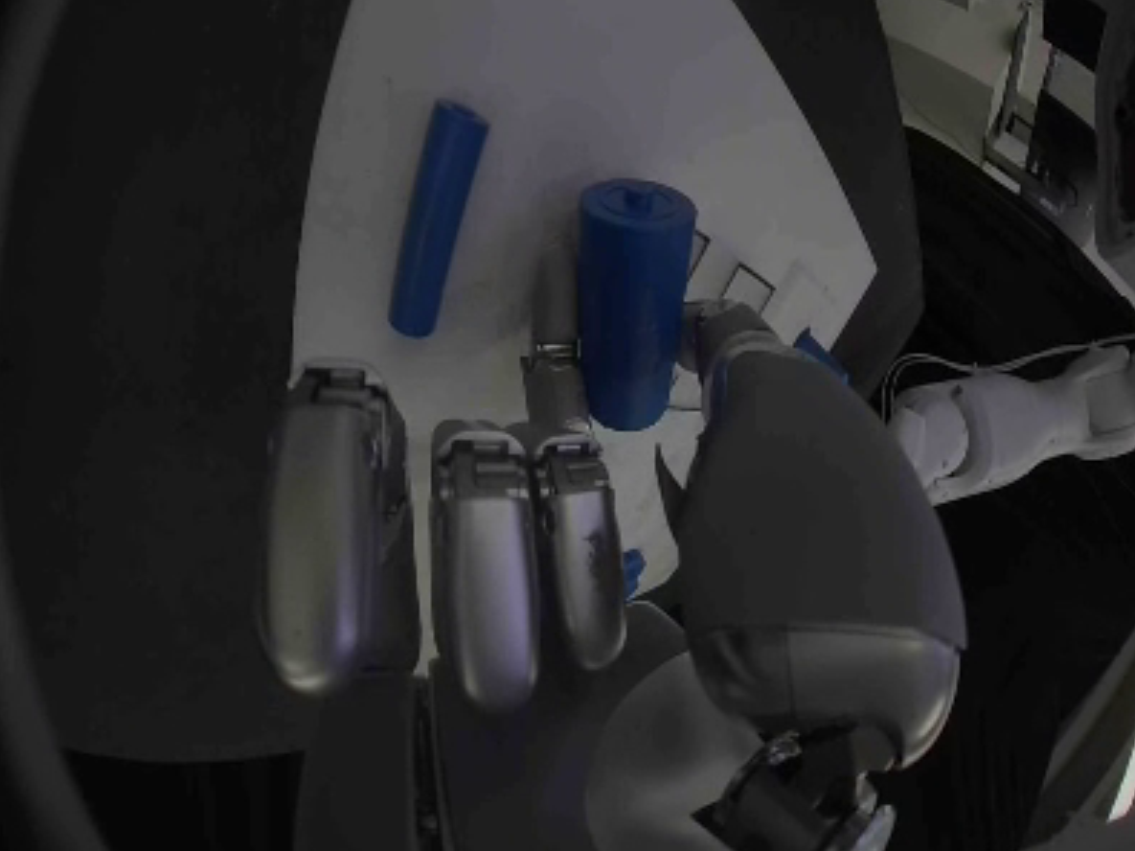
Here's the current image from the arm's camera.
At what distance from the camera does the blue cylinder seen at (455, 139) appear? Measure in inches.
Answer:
3.1 inches
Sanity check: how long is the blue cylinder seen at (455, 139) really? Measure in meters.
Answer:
0.050 meters
